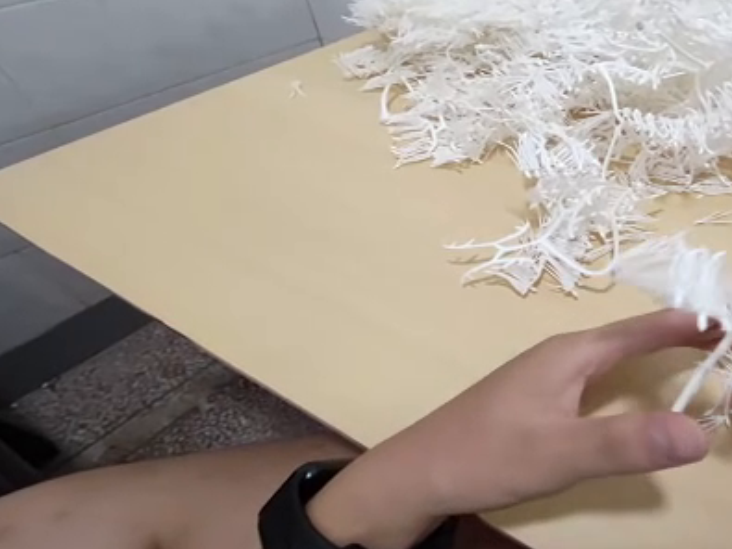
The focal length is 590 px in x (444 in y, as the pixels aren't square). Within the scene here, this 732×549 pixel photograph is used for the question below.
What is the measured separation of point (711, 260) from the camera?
309 millimetres

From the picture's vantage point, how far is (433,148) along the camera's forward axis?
42.0cm

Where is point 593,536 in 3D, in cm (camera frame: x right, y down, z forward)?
(9.1, 13.8, 24.6)

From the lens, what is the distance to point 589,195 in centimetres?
30.3

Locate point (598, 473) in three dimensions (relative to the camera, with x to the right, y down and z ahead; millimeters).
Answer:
(68, 78, 178)

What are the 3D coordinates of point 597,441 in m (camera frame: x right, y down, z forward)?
(0.067, 0.065, 0.173)

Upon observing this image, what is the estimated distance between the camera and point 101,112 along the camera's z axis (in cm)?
99.3

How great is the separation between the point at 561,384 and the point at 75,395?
1247mm

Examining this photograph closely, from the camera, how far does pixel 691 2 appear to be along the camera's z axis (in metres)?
0.286

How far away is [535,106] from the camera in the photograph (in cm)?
35.3

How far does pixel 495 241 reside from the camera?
330mm

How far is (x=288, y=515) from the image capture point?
0.248 m

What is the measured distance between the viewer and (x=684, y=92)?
0.348m
